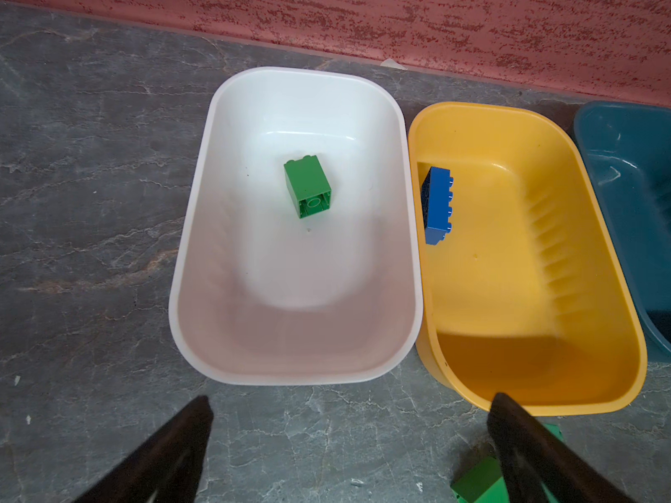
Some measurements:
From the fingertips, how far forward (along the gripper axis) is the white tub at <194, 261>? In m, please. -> 0.113
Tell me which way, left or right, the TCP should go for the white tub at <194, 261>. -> left
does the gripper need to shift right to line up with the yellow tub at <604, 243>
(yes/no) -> Yes
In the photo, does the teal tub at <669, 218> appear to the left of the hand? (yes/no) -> No
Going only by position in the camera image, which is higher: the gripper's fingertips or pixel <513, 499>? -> The gripper's fingertips
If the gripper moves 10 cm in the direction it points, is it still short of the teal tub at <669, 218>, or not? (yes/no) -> Yes
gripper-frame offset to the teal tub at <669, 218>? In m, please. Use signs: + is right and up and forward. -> 0.360, -0.025, 0.231
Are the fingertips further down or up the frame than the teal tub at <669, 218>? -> Down
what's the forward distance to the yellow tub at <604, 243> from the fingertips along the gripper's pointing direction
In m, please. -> 0.144
